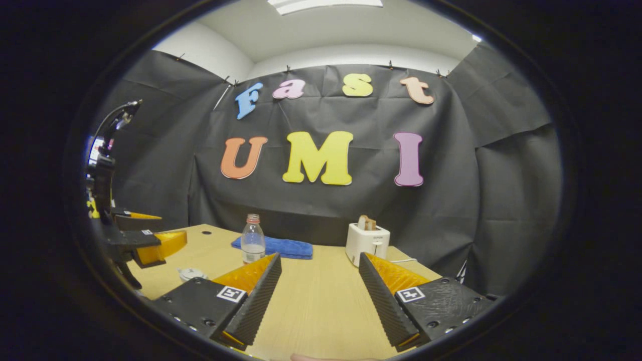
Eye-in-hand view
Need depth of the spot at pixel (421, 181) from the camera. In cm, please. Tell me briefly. In this image, the depth of the spot at pixel (421, 181) is roughly 65.8 cm.
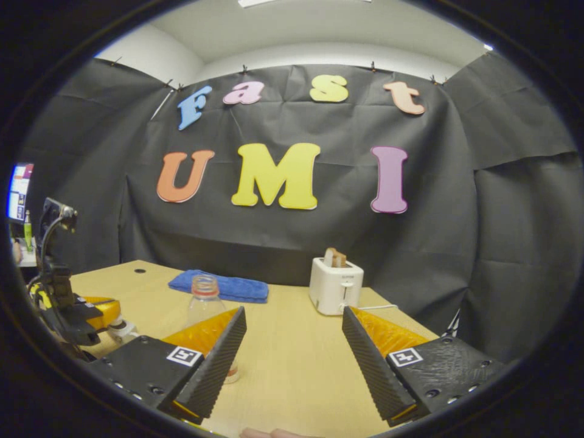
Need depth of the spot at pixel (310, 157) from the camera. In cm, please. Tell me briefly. In this image, the depth of the spot at pixel (310, 157) is roughly 77.4 cm.
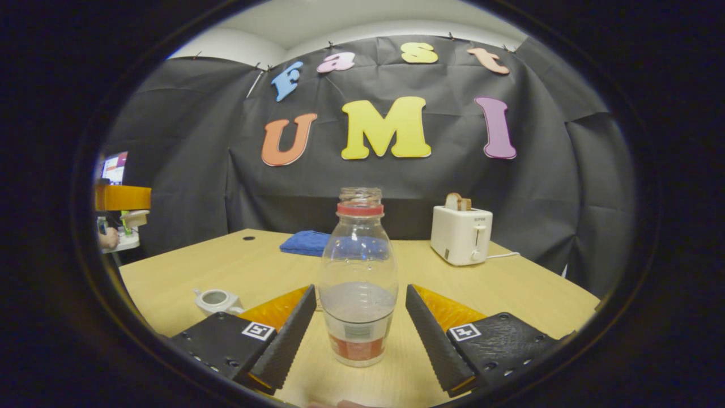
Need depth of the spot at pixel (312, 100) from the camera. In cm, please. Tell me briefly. In this image, the depth of the spot at pixel (312, 100) is roughly 79.0 cm.
